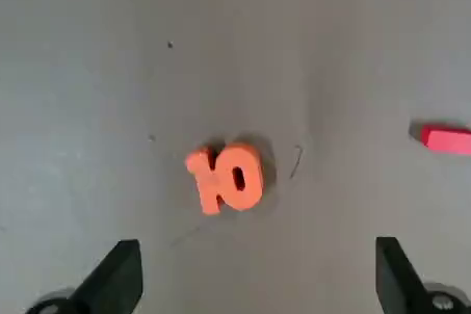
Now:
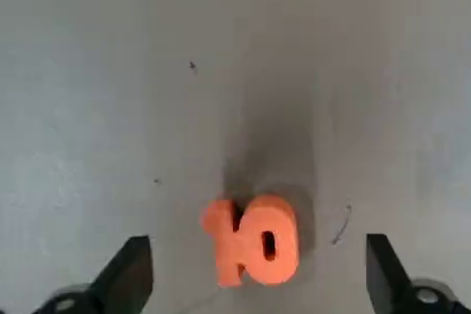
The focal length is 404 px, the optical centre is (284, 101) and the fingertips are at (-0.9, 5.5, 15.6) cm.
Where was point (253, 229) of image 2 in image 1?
[226, 167]
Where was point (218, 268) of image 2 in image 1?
[202, 200]
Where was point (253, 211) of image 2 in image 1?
[225, 153]
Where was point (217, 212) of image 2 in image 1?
[198, 156]
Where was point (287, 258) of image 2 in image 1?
[254, 187]
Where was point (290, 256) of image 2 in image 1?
[256, 185]
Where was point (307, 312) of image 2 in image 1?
[274, 231]
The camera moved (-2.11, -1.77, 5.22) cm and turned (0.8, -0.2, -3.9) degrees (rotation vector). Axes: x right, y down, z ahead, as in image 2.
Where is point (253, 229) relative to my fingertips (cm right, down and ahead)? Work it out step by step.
Same point in image 1: (226, 167)
Lens distortion: small
With the camera's turn undone = (226, 167) rotated by (-0.8, 0.2, 3.9) degrees = (223, 169)
Shift in y = 169 - 229 = -60 px
Pixels from centre = 169 - 101 = 68 px
Depth = (focal length × move down - pixels from centre × move ahead) / shift = (404 × (-1.77) - 68 × 5.22) / (-60) = (-715.08 - 354.96) / (-60) = -1070.04 / (-60) = 17.8 cm
Right of the camera = (x - centre x) × depth / focal length = (253 - 284) × 17.8 / 404 = -1.4 cm
Down from the camera = (y - centre y) × depth / focal length = (229 - 101) × 17.8 / 404 = 5.6 cm
Offset = (right, down, depth) - fingertips = (-1.4, 5.6, 17.8) - (-0.9, 5.5, 15.6) = (-0.5, 0.1, 2.2) cm
Between the fingers? no
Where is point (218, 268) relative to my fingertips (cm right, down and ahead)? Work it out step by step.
Same point in image 1: (202, 200)
Lens distortion: small
With the camera's turn undone = (202, 200) rotated by (-0.8, 0.2, 3.9) degrees = (196, 200)
Shift in y = 200 - 268 = -68 px
Pixels from centre = 200 - 101 = 99 px
Depth = (focal length × move down - pixels from centre × move ahead) / shift = (404 × (-1.77) - 99 × 5.22) / (-68) = (-715.08 - 516.78) / (-68) = -1231.86 / (-68) = 18.1 cm
Right of the camera = (x - centre x) × depth / focal length = (218 - 284) × 18.1 / 404 = -3.0 cm
Down from the camera = (y - centre y) × depth / focal length = (268 - 101) × 18.1 / 404 = 7.5 cm
Offset = (right, down, depth) - fingertips = (-3.0, 7.5, 18.1) - (-0.9, 5.5, 15.6) = (-2.1, 2.0, 2.5) cm
Between the fingers? no
